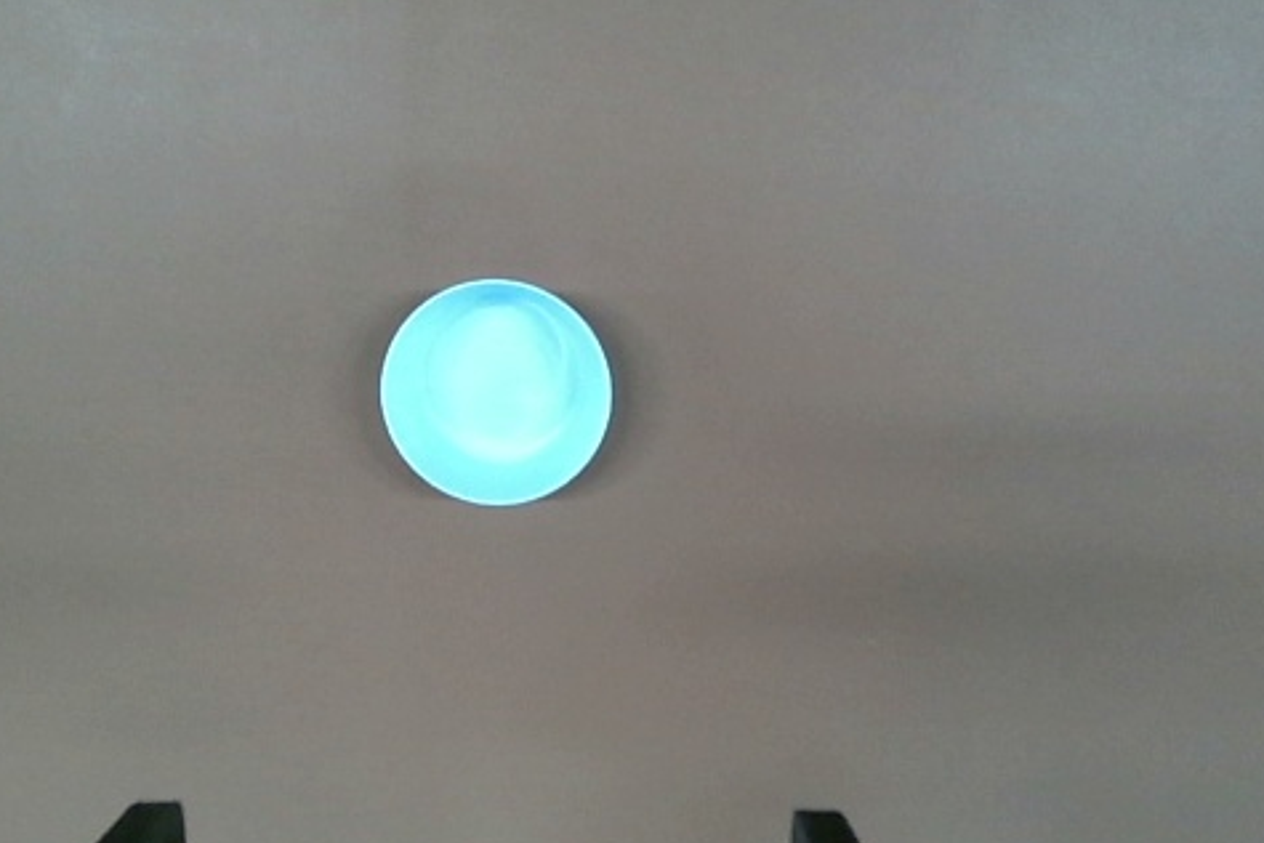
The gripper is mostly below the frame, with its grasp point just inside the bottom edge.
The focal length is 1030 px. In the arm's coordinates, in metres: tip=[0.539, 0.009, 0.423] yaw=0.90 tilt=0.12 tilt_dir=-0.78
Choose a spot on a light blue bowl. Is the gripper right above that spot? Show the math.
Light blue bowl: at (496, 381)
Where the gripper would land: (547, 388)
Error right in the image: about -0.029 m
Error up in the image: about 0.004 m
Image right, in the arm's axes = (cos(yaw), sin(yaw)) = (cos(0.90), sin(0.90)) = (0.622, 0.783)
Image up, in the arm's axes = (-sin(yaw), cos(yaw)) = (-0.783, 0.622)
Move = error right * image right + error up * image up = -0.029 * (0.622, 0.783) + 0.004 * (-0.783, 0.622) = (-0.021, -0.020) m
New position = tip + move = (0.539, 0.009) + (-0.021, -0.020) = (0.518, -0.011) m
Length of the move = sqrt((-0.021)^2 + (-0.020)^2) = 0.029 m
Lined up (within 0.02 m)? 0.029 >= 0.02, so no
